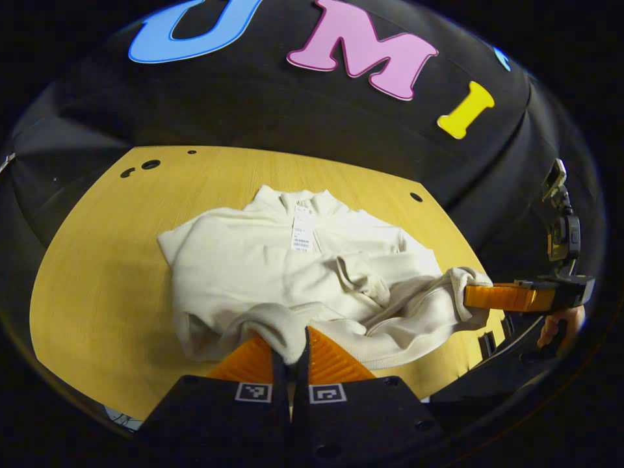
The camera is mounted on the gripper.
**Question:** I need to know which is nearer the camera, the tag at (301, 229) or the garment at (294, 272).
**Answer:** the garment

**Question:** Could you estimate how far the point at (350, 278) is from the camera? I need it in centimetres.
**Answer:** 28.3 centimetres

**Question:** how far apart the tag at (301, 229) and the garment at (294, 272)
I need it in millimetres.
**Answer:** 104 millimetres

